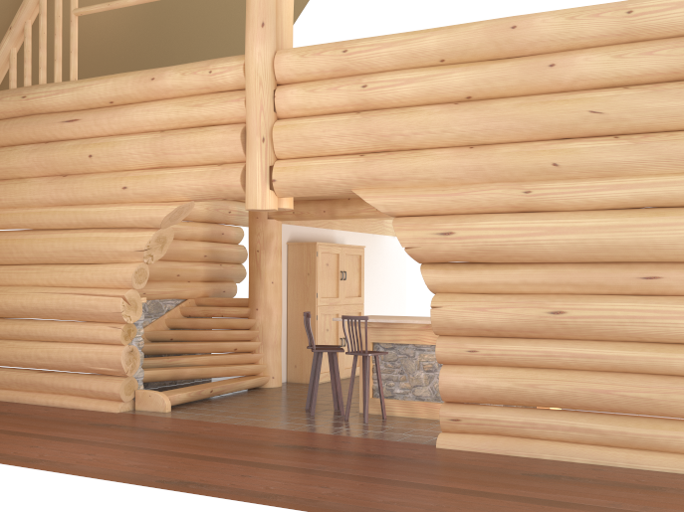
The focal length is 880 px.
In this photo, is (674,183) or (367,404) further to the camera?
(367,404)

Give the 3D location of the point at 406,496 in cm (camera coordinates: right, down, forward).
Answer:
(53, 196, 714)

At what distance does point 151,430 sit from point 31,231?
4.11 m

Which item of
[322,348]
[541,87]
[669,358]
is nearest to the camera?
[669,358]

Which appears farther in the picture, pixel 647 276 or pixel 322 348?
pixel 322 348

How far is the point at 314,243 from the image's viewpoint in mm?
14913

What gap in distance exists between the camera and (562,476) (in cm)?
796

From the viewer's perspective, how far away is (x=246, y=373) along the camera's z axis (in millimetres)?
13981

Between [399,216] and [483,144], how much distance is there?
120 centimetres

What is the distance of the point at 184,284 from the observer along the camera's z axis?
1460 cm

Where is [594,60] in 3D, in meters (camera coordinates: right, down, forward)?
(2.47, -1.91, 8.80)

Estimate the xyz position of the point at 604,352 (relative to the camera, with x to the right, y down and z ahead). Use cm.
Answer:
(254, 94, 859)

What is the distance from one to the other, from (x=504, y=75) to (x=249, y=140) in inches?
122

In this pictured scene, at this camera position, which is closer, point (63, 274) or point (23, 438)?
point (23, 438)

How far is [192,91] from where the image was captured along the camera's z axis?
11.2 m

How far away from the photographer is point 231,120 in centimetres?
1090

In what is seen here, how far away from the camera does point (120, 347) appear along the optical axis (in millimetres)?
11475

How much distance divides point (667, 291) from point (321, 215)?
21.5 feet

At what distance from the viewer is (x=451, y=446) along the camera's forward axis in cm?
919

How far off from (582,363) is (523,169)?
203 centimetres

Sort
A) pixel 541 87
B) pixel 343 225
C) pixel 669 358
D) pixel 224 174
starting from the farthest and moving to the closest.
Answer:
pixel 343 225
pixel 224 174
pixel 541 87
pixel 669 358

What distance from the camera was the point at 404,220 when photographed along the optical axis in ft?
31.7

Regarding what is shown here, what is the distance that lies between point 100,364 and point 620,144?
278 inches
